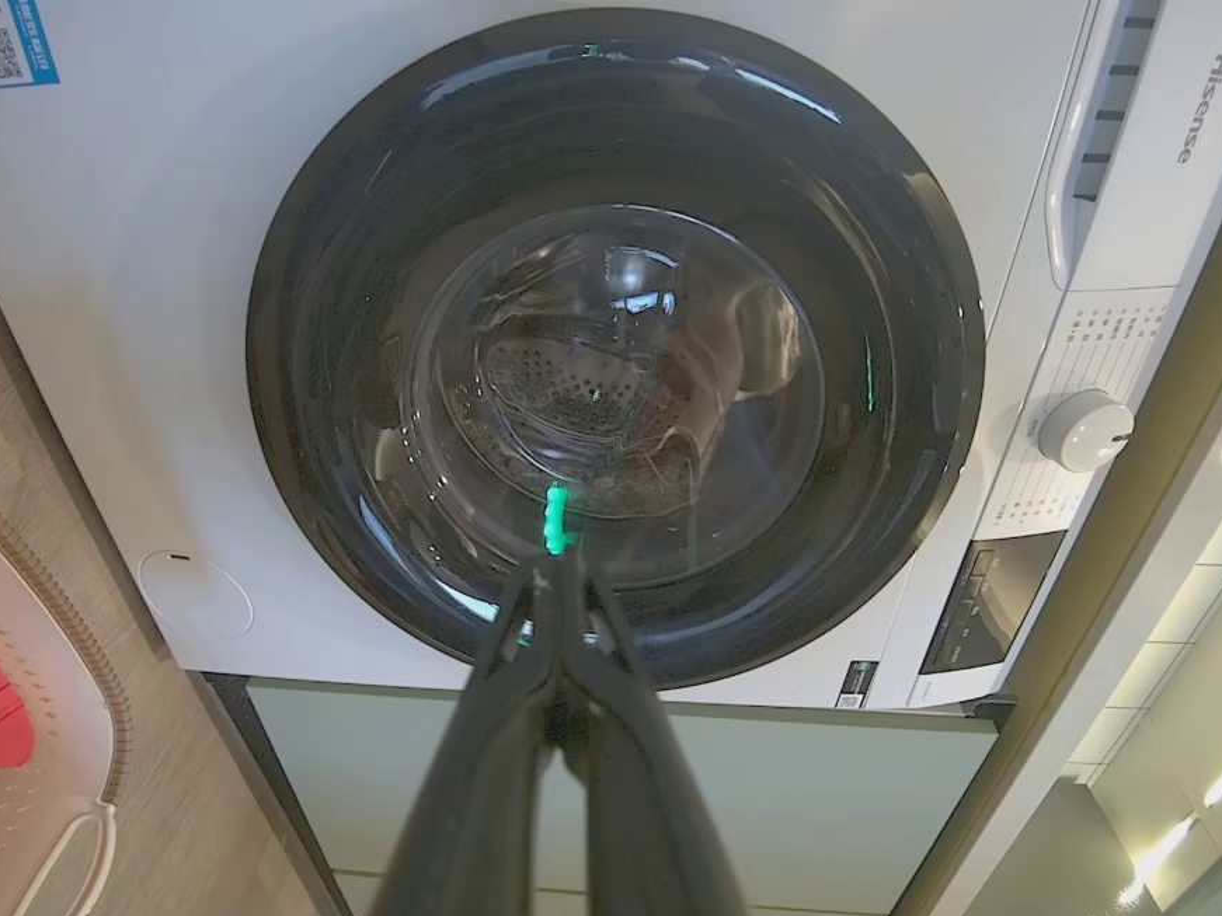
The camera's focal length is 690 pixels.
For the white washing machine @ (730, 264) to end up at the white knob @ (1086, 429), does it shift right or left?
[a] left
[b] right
[b]

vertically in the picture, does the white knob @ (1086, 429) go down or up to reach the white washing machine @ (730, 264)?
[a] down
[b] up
[b]

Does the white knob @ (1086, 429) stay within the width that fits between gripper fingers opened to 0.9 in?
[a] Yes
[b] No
[b]

